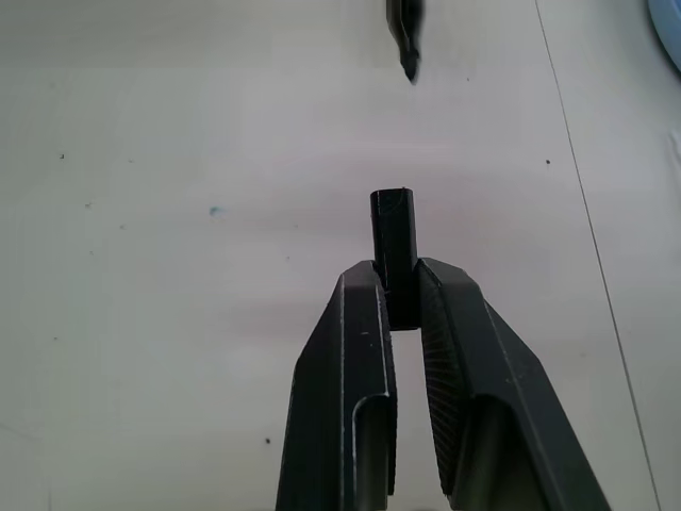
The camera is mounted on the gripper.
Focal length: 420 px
the cap at (x=393, y=229) longest visible dimension: 3.3 cm
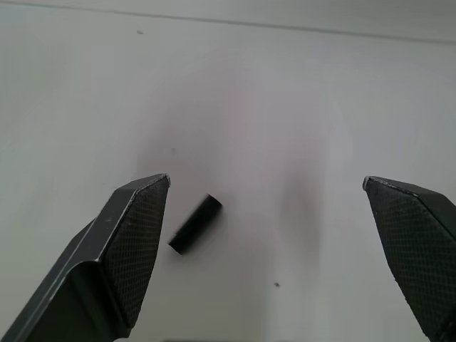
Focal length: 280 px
the small black cylindrical cap at (x=196, y=224) longest visible dimension: 3.3 cm
